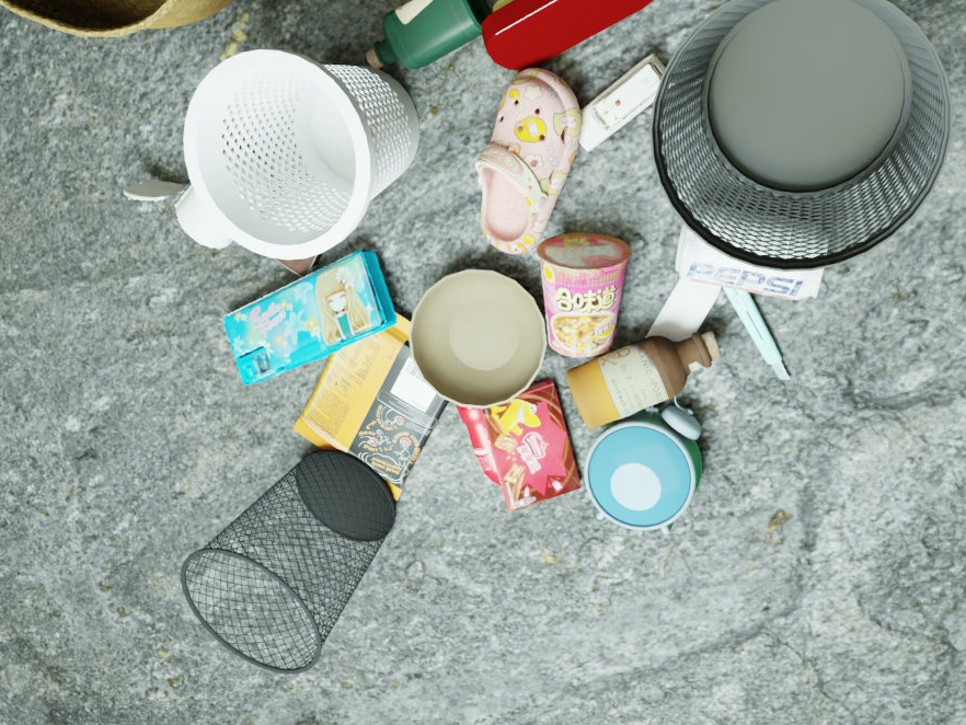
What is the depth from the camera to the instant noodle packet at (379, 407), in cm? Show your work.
Edges: (401, 315), (331, 448)
Real size across the line of sight ≈ 18.1 cm
Apparent size = √((401 - 331)² + (448 - 315)²) = 150 px
Focal length ≈ 1000 px
Depth = focal length · real size / apparent size = 1000 · 18.1 / 150 = 120.7 cm
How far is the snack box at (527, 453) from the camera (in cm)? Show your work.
Edges: (532, 384), (568, 493)
Real size across the line of sight ≈ 13.0 cm
Apparent size = √((568 - 532)² + (493 - 384)²) = 115 px
Depth = focal length · real size / apparent size = 1000 · 13.0 / 115 = 113.0 cm
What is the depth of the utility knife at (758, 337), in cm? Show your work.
Edges: (734, 288), (788, 379)
Real size across the line of sight ≈ 11.0 cm
Apparent size = √((788 - 734)² + (379 - 288)²) = 106 px
Depth = focal length · real size / apparent size = 1000 · 11.0 / 106 = 103.8 cm
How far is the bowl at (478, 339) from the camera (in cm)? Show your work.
Edges: (480, 269), (480, 408)
Real size across the line of sight ≈ 15.4 cm
Apparent size = 408 - 269 = 139 px
Depth = focal length · real size / apparent size = 1000 · 15.4 / 139 = 110.8 cm
